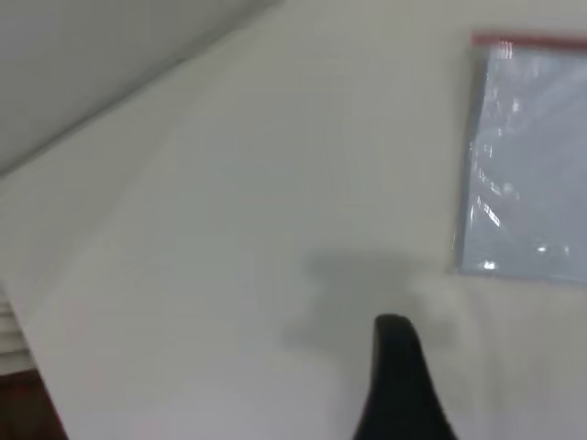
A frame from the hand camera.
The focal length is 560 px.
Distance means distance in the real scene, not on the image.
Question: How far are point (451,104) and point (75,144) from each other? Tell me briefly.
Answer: Just about 16.5 inches.

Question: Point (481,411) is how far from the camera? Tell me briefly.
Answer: About 21.7 inches from the camera.

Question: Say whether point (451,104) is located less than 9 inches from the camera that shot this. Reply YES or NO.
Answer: NO

